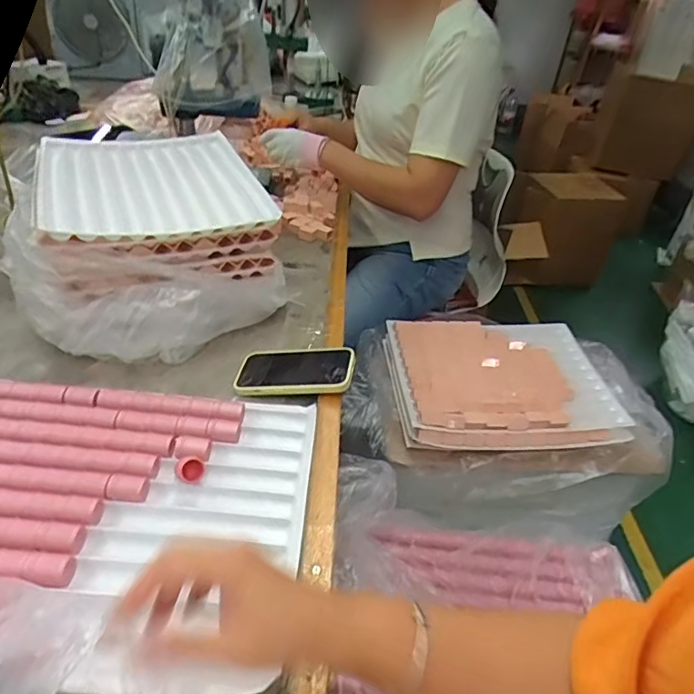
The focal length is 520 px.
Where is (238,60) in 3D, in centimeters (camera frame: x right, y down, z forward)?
(-22.0, -57.8, 104.2)

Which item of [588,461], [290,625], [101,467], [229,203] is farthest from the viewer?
[588,461]

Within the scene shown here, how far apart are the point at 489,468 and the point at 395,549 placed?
8.80 inches

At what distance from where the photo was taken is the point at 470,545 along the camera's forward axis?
790 mm

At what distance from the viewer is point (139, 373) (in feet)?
2.237

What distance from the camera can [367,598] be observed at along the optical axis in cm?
32.4

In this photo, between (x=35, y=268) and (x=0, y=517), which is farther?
(x=35, y=268)

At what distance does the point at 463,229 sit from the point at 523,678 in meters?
1.025

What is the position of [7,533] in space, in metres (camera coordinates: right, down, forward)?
(-0.301, 0.165, 0.459)

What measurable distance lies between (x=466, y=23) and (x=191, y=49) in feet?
1.739

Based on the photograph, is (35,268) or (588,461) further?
(588,461)

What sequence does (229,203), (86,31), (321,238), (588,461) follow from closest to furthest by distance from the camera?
(229,203) < (588,461) < (321,238) < (86,31)

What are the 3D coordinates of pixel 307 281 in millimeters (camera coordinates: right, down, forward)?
(-70, -116, 918)

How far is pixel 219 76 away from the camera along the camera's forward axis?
41.63 inches

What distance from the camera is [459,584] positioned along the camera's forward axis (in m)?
0.729

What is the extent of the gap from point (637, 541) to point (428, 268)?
0.877 meters

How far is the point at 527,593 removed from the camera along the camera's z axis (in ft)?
2.404

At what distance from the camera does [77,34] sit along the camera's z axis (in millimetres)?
1947

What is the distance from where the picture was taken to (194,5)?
0.937 meters

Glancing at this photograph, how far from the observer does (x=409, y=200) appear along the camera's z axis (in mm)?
1061

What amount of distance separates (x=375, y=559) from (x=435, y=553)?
0.127 m

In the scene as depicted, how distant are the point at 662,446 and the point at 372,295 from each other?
1.988ft
